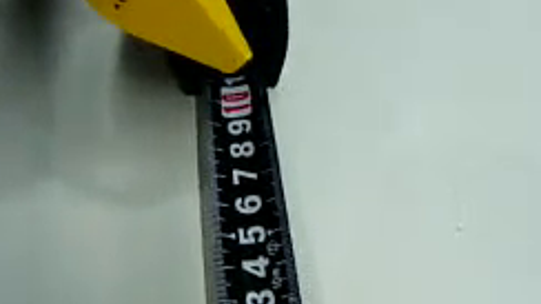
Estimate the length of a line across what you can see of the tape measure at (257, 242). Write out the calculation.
Physical size: about 2.3 cm
Opposite edges: (208, 251), (289, 238)
Size in pixels = sqrt((289 - 208)^2 + (251 - 238)^2) = 82 px
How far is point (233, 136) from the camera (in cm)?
15.3
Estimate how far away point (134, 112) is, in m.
0.175
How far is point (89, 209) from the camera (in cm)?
15.4
